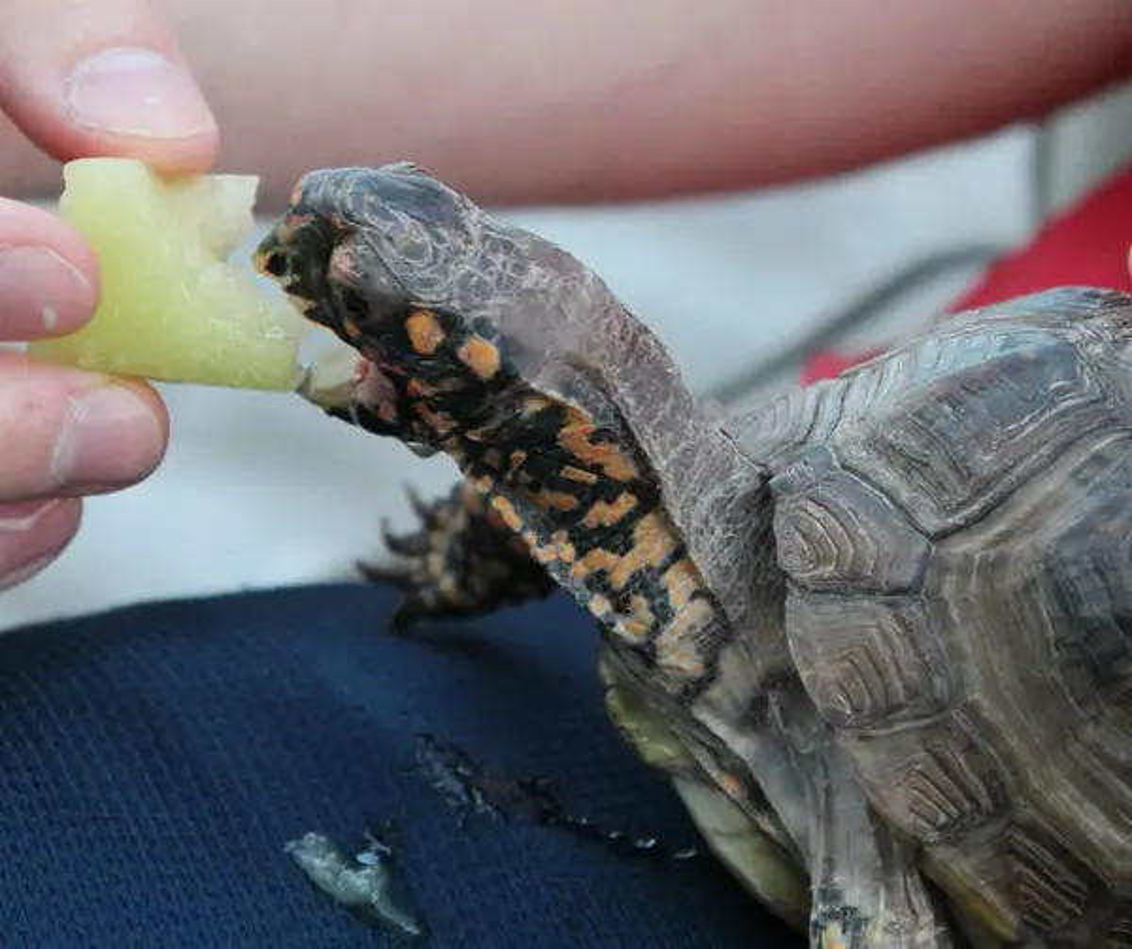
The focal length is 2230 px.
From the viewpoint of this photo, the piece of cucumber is 20.3 cm away.
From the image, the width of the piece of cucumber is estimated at 2.4 cm.
